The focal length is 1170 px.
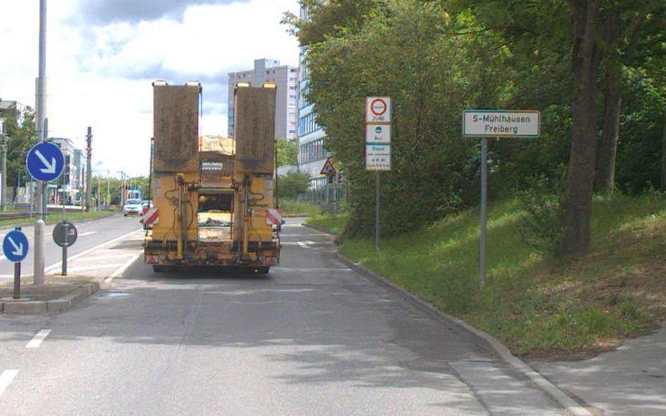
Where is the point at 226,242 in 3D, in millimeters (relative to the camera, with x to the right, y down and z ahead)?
(-1942, 587, 21291)

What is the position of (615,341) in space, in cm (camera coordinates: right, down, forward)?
(279, 126, 1173)

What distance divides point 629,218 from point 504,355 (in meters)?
8.36

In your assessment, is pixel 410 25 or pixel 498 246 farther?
pixel 410 25

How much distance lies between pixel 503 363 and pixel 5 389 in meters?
4.65

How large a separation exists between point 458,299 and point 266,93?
7.41 meters

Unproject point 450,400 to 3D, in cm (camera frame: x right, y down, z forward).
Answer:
(89, 139, 898)

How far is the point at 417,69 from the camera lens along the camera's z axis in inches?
1259

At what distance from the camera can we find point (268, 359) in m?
10.9

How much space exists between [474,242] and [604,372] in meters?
13.7

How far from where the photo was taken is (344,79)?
3682 cm

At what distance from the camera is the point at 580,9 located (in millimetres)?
16626

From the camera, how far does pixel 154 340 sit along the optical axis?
12.2m

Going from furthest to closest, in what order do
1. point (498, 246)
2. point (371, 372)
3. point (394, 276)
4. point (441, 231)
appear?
point (441, 231) → point (498, 246) → point (394, 276) → point (371, 372)

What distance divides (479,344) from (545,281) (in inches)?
133

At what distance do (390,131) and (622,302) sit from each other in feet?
49.3

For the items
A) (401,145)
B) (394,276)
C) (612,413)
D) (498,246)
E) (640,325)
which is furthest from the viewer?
(401,145)

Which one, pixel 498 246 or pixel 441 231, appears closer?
pixel 498 246

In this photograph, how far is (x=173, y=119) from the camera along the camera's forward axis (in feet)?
68.5

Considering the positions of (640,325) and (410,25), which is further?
(410,25)

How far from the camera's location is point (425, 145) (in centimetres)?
3203

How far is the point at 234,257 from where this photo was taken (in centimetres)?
2124

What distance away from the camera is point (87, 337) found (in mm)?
12366
